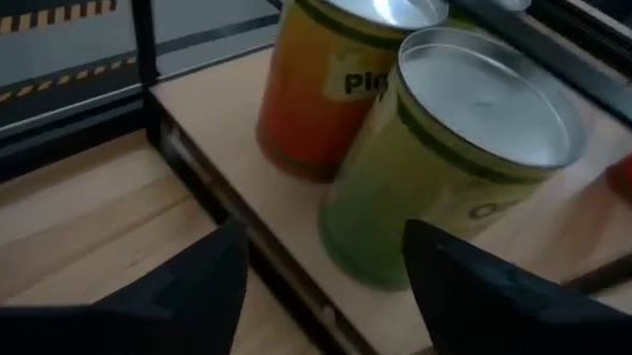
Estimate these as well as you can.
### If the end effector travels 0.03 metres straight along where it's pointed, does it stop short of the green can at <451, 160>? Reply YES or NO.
NO

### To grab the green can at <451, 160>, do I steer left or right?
Right, as far as I can tell.

